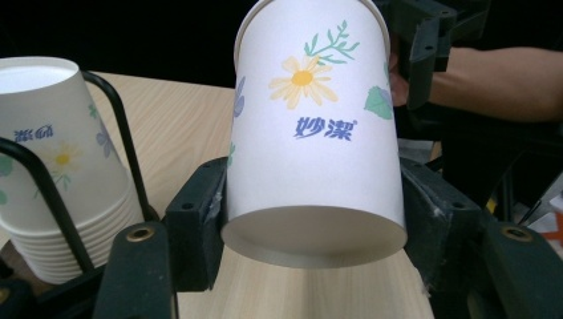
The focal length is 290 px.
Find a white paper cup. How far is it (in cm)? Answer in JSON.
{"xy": [315, 190], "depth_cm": 5.9}
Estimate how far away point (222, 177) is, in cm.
7.7
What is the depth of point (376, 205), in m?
0.062
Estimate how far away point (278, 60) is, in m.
0.075
